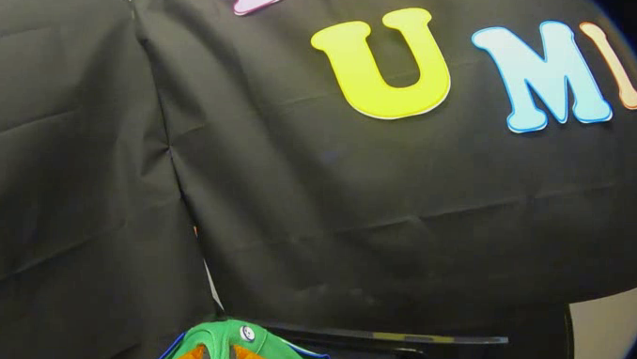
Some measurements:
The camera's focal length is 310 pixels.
Tell me the distance between the camera and the spot at pixel (209, 132). Roughly is fine.
Answer: 30 in.
Let me know the depth of the spot at pixel (416, 195). Roughly is fine.
Answer: 29 in.
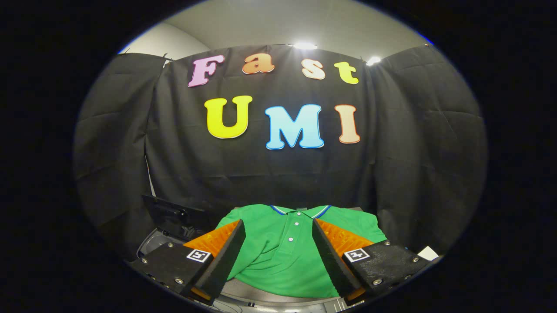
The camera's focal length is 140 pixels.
Tell me the distance between the camera and the dark raised lid at (172, 215). Roughly is fine.
Answer: 14 in.
Let me know the depth of the spot at pixel (180, 211). Roughly is fine.
Answer: 14 in.
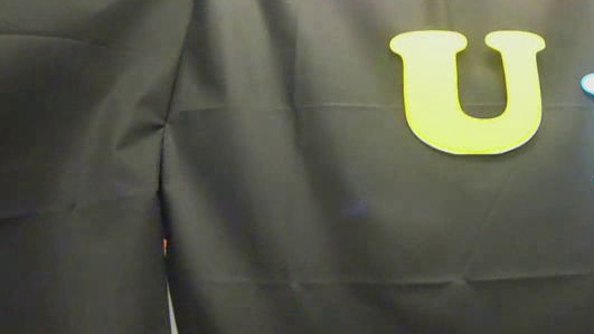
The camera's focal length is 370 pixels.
Tell me the distance between the camera and the spot at pixel (534, 108). Roughly is fine.
Answer: 24 in.
Let me know the depth of the spot at pixel (403, 185). Roughly is fine.
Answer: 26 in.
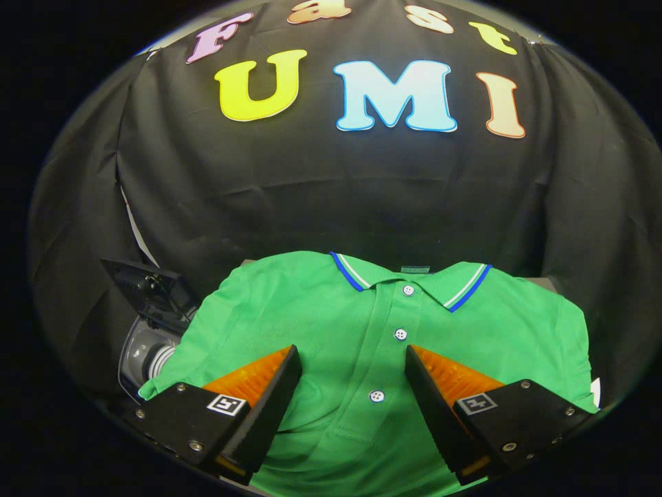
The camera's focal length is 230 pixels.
Tell me the distance between the camera and the black cloth wall at (352, 201). Roughly is fine.
Answer: 28 in.
Let me know the depth of the green polo shirt at (338, 324). Roughly is fine.
Answer: 6 in.
